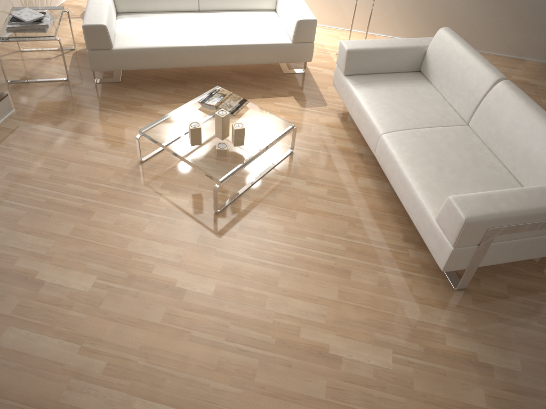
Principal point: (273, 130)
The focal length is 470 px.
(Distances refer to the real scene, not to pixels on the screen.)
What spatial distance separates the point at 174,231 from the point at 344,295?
1.00m

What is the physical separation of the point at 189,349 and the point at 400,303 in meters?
1.07

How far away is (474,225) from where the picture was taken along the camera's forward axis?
213 centimetres

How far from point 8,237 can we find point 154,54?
65.0 inches

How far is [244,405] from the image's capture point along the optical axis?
1958mm

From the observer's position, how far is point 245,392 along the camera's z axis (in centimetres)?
200

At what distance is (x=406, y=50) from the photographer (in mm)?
3427

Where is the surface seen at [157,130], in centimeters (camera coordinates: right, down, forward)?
(-73, 0, 297)

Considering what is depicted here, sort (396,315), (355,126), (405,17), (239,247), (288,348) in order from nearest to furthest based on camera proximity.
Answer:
(288,348) < (396,315) < (239,247) < (355,126) < (405,17)

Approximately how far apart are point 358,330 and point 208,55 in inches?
90.8

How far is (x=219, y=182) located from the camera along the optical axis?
266 cm

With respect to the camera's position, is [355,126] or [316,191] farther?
[355,126]

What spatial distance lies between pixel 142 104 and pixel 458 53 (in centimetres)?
232

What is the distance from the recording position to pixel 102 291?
2.32 metres

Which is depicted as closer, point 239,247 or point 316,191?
point 239,247

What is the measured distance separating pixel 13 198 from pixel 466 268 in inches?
101

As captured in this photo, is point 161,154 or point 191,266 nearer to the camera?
point 191,266

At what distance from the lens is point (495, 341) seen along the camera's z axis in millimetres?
2267

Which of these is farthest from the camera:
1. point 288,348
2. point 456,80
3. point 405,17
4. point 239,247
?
point 405,17

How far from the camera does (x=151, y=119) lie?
3462 mm

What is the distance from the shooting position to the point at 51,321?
2181mm

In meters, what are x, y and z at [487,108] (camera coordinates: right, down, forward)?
(1.31, -0.13, 2.85)

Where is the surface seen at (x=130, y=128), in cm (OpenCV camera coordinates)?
(-103, -1, 336)
